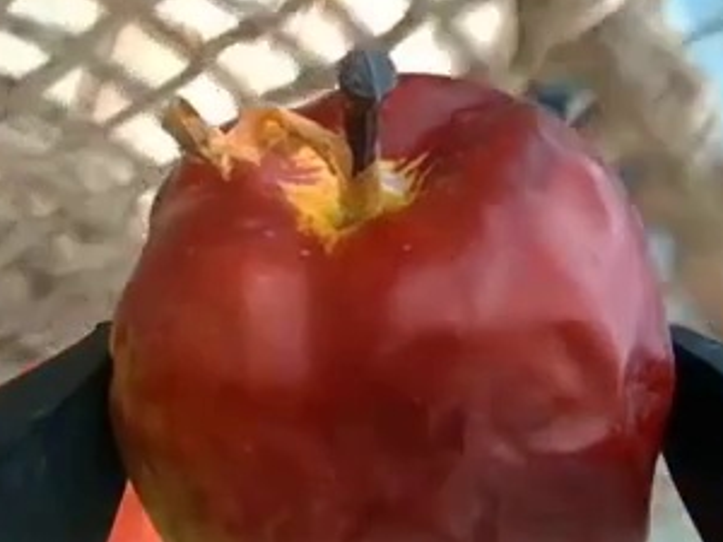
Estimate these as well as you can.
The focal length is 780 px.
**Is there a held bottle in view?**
No.

**How far from the camera would you say the apple located at (391, 360) is? [centimeters] Number only.**
7.6

**i need the depth for the spot at pixel (449, 148)
[centimeters] Number only.**
8.7

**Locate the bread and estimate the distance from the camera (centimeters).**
Bread not found.

